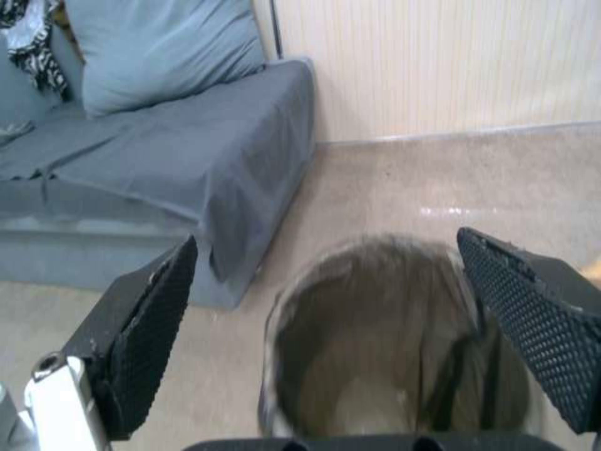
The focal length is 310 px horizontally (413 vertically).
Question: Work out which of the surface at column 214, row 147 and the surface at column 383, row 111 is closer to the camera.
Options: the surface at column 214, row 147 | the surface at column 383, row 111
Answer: the surface at column 214, row 147

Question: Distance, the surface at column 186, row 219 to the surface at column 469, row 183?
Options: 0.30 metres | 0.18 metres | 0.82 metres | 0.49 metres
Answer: 0.82 metres

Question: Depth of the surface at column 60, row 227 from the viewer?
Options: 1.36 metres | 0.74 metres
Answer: 0.74 metres

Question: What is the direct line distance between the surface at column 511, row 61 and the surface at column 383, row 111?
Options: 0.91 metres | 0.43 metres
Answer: 0.43 metres

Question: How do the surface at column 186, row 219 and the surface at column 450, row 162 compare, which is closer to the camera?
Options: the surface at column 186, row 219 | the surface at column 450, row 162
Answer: the surface at column 186, row 219

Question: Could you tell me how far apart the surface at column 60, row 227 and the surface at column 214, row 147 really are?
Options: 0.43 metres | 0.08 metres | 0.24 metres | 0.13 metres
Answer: 0.43 metres

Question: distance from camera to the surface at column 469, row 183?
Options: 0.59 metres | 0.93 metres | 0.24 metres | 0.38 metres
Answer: 0.93 metres

